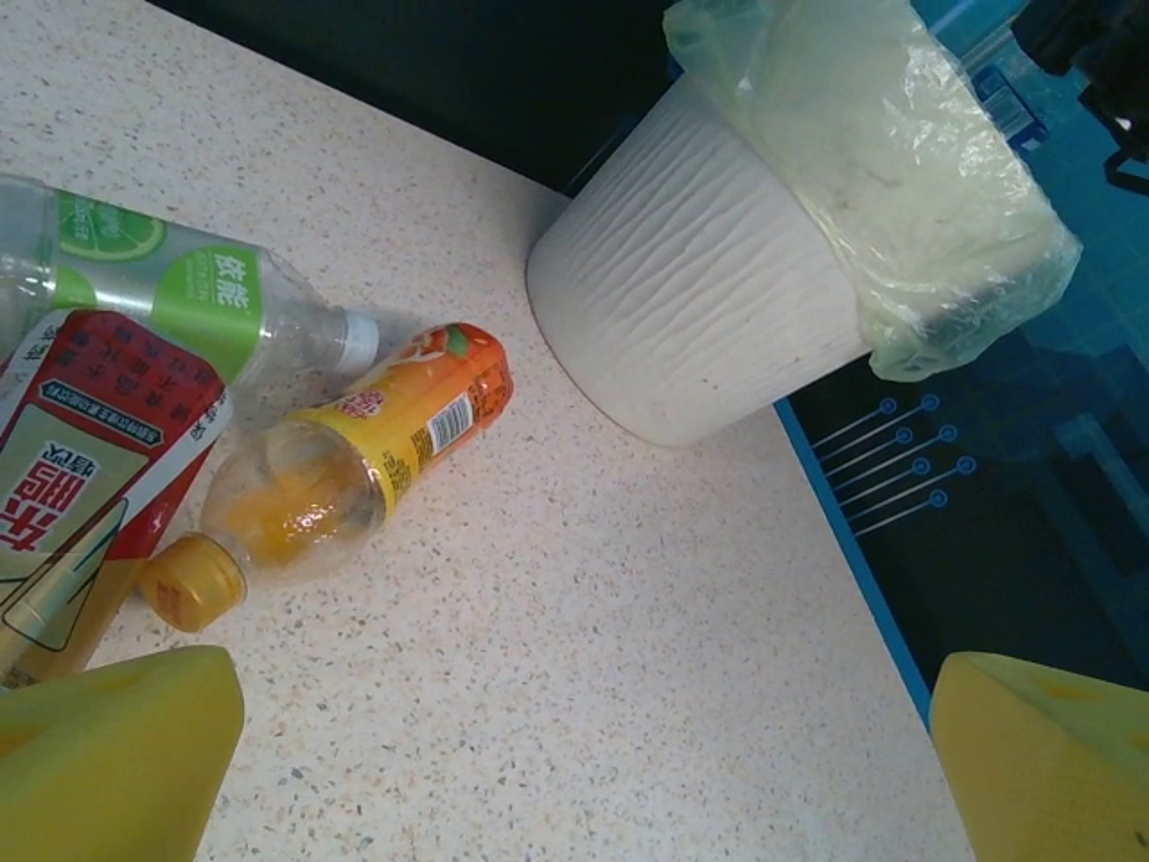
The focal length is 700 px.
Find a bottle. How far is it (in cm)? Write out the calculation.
Location: (300, 494)
Opposite edges: (283, 420), (369, 531)
Span in pixels = √((369 - 283)² + (531 - 420)²) = 140 px
True span ≈ 5.7 cm
Distance from the camera = focal length · true span / span in pixels = 700 · 5.7 / 140 = 28.5 cm
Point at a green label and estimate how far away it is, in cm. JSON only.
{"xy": [209, 304], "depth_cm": 27.4}
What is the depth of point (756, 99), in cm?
39.0
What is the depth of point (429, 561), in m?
0.35
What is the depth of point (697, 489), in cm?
57.0
